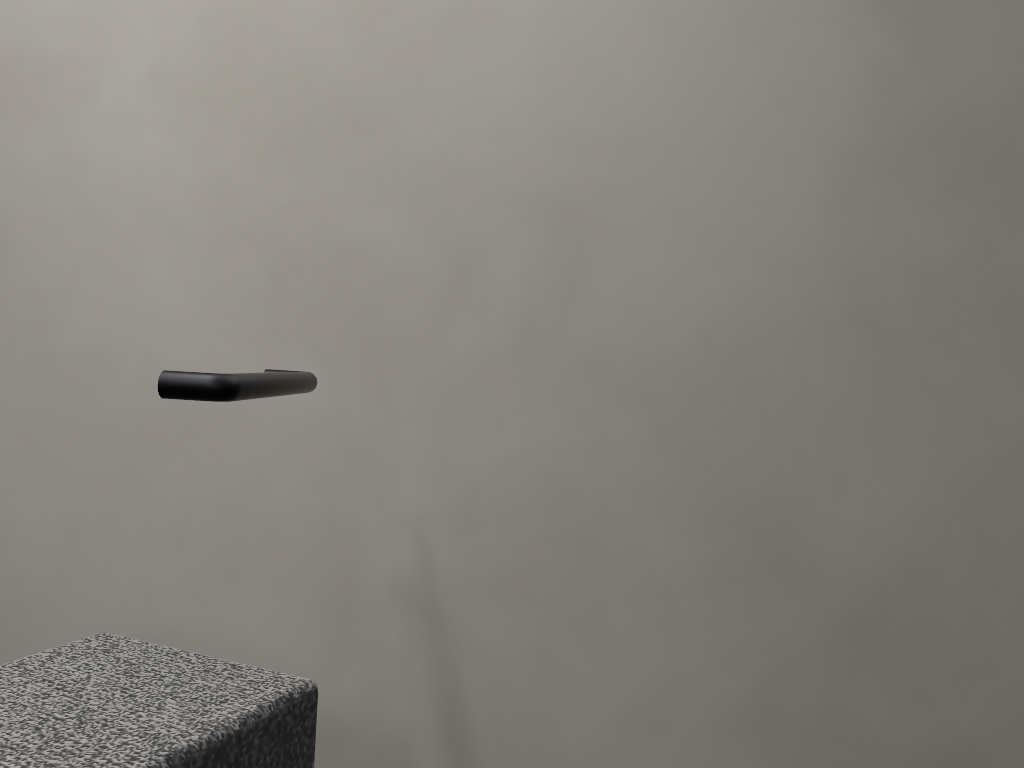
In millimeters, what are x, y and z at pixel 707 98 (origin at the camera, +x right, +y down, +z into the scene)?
(328, -479, 1446)

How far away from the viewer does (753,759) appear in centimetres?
146.6

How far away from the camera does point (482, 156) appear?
1.46 m

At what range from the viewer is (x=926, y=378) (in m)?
1.44

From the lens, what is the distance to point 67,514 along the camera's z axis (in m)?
1.51

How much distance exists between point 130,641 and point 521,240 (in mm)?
845

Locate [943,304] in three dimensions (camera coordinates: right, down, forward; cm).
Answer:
(71.9, -13.3, 143.7)

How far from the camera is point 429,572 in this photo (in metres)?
1.48

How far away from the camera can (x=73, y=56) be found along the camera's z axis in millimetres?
1489

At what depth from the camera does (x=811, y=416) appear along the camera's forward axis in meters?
1.45

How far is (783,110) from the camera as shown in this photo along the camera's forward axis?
1.44 metres

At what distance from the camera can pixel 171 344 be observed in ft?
4.90

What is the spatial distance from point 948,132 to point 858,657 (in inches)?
35.06

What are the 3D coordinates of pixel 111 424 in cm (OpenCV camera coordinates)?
(-69.7, 7.0, 150.0)

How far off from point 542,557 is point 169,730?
2.402ft

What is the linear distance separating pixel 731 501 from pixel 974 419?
425 millimetres

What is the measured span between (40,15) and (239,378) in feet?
3.76

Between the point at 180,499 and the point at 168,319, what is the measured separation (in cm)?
31.3
